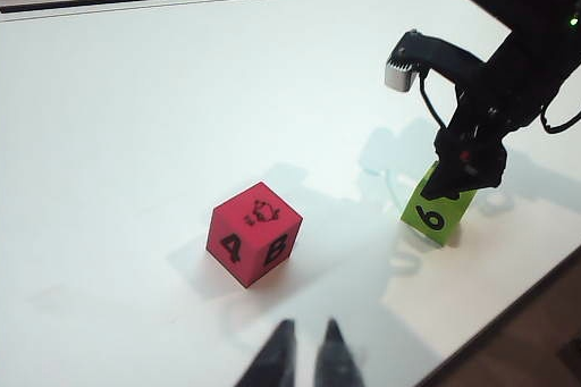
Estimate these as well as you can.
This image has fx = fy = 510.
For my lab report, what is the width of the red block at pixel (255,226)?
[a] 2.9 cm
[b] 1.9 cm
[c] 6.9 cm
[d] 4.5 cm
[c] 6.9 cm
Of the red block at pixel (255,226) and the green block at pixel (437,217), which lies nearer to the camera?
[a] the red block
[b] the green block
[a] the red block
